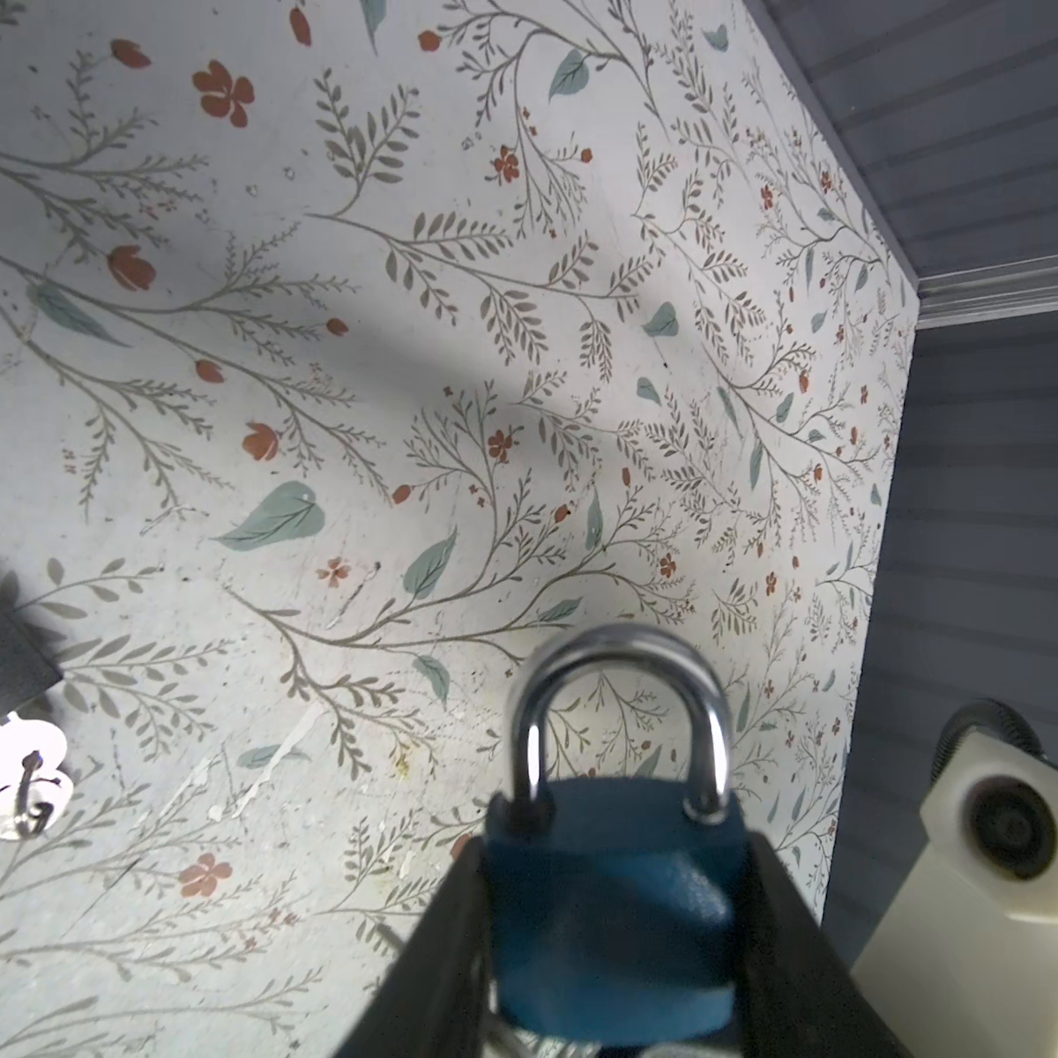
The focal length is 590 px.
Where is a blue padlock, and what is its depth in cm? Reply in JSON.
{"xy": [618, 861], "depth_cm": 7.7}
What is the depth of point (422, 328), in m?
0.24
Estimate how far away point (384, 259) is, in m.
0.23
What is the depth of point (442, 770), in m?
0.26
